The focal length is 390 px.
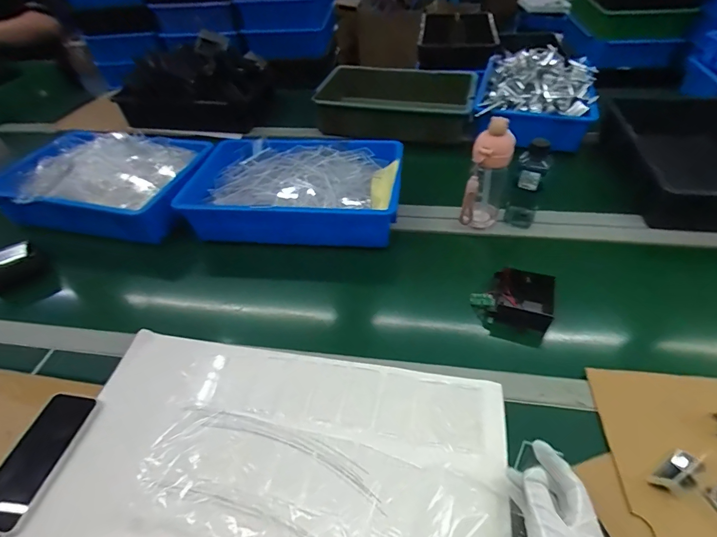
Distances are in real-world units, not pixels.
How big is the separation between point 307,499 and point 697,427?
0.478m

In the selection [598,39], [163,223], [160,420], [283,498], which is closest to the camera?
[283,498]

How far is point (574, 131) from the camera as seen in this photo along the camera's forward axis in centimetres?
92.4

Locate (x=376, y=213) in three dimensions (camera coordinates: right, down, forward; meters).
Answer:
(0.032, -0.097, 0.682)

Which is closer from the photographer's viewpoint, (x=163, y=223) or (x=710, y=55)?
(x=163, y=223)

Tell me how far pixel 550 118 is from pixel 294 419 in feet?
2.868

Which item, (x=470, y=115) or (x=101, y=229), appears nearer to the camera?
(x=101, y=229)

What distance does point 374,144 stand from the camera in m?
0.853

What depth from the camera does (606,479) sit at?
17.01 inches

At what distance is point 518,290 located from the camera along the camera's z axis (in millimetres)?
642

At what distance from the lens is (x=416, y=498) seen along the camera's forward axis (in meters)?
0.430

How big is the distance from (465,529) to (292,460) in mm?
212

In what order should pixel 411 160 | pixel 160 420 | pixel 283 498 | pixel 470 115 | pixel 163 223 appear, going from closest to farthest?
pixel 283 498
pixel 160 420
pixel 163 223
pixel 470 115
pixel 411 160

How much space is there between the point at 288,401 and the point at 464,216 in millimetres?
466

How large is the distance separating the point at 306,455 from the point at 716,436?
19.33 inches

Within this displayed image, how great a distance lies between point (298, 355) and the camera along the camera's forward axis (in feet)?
1.899

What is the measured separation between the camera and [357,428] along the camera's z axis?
496 mm

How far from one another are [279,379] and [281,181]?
0.402 meters

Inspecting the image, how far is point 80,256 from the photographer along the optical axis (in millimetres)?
945

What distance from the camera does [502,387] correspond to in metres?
0.524

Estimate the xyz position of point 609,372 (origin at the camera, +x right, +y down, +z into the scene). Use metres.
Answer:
(0.344, 0.143, 0.528)

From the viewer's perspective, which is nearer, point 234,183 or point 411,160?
point 234,183

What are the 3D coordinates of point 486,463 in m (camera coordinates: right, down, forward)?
(0.147, 0.225, 0.442)
